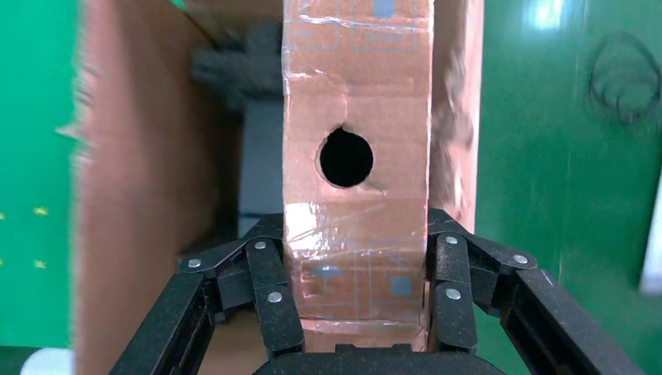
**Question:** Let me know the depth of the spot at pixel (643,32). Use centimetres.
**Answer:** Close to 43.0 centimetres.

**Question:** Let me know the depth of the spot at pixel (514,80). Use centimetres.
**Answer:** Close to 43.8 centimetres.

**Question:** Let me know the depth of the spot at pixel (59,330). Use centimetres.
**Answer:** Close to 46.7 centimetres.

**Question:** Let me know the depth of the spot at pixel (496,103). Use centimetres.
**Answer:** Close to 44.1 centimetres.

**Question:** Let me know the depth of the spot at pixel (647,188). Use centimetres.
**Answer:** Close to 45.6 centimetres.

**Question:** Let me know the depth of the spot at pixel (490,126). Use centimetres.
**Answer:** Close to 44.5 centimetres.

